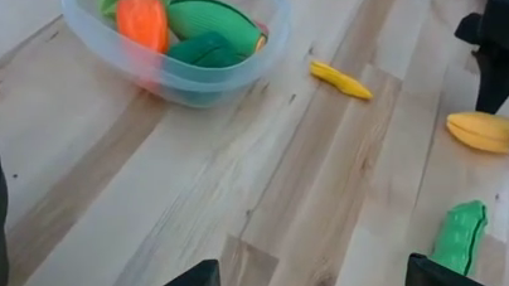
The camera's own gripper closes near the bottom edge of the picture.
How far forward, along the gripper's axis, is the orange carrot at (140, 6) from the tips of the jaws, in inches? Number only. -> 9.8
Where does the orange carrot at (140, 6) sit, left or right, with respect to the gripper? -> left
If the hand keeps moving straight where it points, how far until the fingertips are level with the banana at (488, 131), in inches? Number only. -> 11.7
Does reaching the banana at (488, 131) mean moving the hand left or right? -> right
